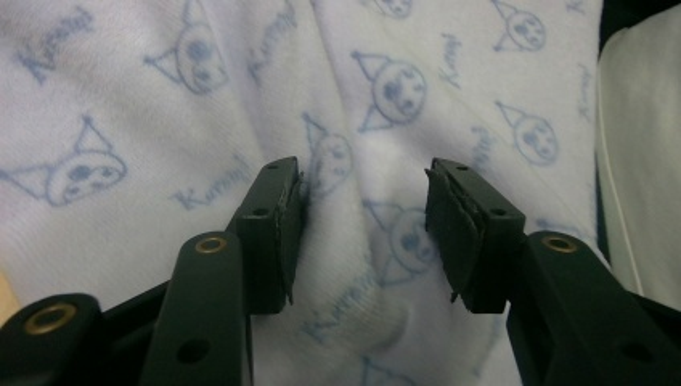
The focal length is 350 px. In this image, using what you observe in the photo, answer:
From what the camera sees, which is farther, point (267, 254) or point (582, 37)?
point (582, 37)

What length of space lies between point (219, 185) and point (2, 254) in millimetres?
58

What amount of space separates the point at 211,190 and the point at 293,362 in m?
0.06

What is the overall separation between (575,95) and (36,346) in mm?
216

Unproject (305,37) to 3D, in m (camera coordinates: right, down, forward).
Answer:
(-0.014, -0.061, 0.137)

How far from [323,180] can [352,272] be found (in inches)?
1.33

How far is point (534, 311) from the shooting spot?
0.237 ft

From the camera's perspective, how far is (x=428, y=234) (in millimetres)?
131

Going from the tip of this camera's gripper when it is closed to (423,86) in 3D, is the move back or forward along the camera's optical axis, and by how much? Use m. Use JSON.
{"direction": "forward", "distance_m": 0.034}

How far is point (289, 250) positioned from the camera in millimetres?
91

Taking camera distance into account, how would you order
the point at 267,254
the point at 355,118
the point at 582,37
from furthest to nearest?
the point at 582,37, the point at 355,118, the point at 267,254

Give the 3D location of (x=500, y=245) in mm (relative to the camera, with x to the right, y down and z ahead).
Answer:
(37, 12, 80)

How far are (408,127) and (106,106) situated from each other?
0.355 ft

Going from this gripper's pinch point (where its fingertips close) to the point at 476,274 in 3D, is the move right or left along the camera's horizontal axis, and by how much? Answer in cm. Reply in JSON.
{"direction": "right", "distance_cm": 2.2}

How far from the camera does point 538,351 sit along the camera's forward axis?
0.07 metres

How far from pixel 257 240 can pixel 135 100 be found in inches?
2.72

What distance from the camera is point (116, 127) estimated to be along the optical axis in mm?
108

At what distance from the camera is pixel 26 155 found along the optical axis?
99 millimetres

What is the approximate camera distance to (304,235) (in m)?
0.12

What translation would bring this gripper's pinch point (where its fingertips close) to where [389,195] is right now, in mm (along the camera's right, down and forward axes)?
(9, -1, 21)

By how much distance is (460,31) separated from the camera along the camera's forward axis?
6.59 inches

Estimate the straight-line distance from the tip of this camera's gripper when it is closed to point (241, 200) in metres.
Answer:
0.04

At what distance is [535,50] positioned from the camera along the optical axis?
0.17 m

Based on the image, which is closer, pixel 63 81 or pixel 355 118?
pixel 63 81

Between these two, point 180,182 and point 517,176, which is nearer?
point 180,182

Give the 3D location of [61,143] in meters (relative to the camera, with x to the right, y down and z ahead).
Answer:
(-0.082, -0.015, 0.102)

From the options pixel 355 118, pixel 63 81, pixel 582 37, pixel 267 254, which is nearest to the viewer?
pixel 267 254
